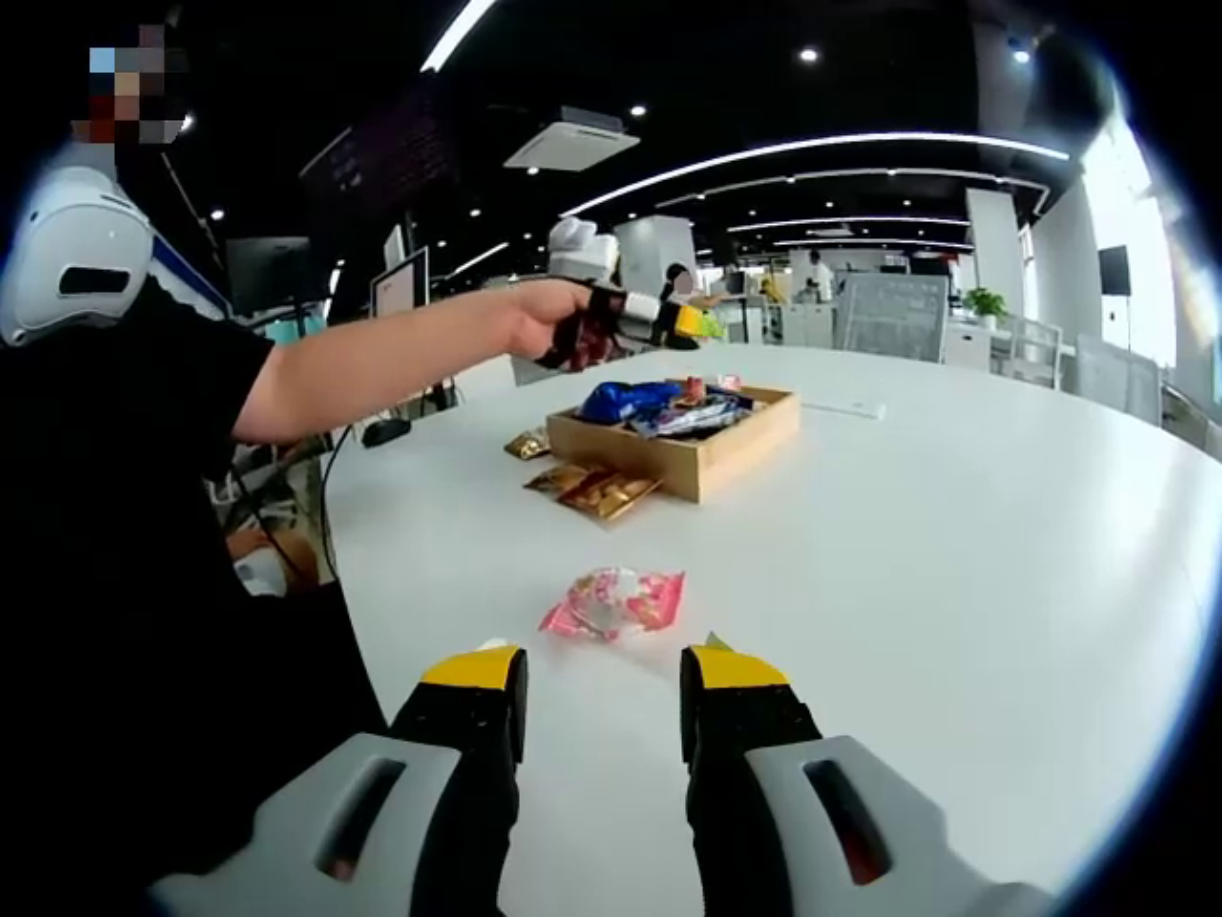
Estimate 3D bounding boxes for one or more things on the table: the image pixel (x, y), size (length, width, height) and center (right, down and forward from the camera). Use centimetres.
pink candy wrapper: [604, 604]; [6.4, 3.0, 2.5]; [0.2, 7.5, 19.0] cm

